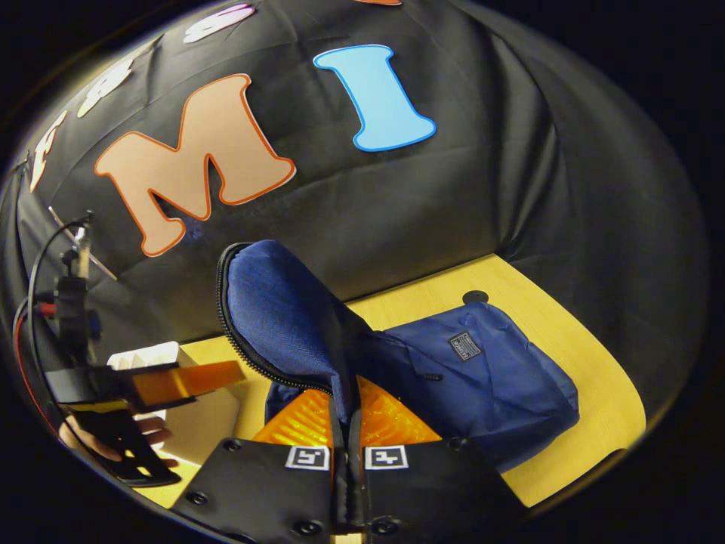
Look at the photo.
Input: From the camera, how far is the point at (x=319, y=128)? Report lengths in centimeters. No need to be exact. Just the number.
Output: 32
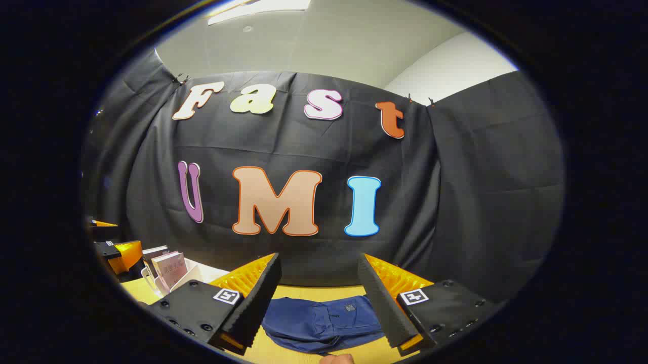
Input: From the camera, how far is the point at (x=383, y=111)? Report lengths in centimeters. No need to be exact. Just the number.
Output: 84
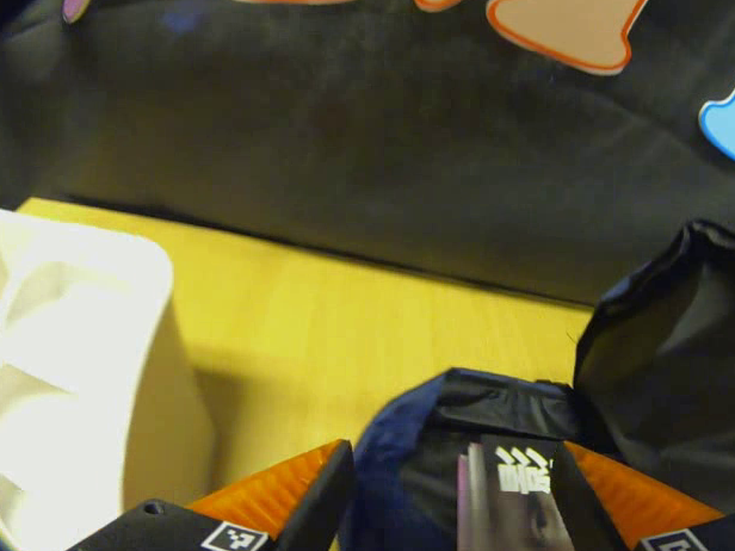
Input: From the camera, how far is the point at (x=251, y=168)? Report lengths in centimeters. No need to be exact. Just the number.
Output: 37
